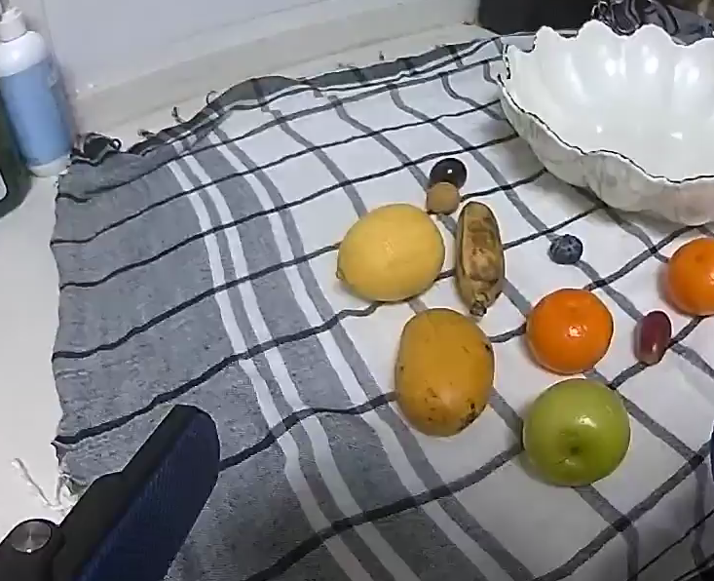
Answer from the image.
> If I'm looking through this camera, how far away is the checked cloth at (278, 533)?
~25.8 centimeters
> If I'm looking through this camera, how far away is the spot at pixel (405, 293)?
~34.0 centimeters
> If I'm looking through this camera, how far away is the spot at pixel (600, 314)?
~29.3 centimeters
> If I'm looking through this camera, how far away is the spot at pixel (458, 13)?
~69.4 centimeters
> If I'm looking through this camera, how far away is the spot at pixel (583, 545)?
~23.4 centimeters
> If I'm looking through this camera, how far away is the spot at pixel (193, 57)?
~58.1 centimeters
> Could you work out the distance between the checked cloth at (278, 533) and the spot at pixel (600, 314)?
~19.4 centimeters
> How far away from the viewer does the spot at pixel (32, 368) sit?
~34.8 centimeters
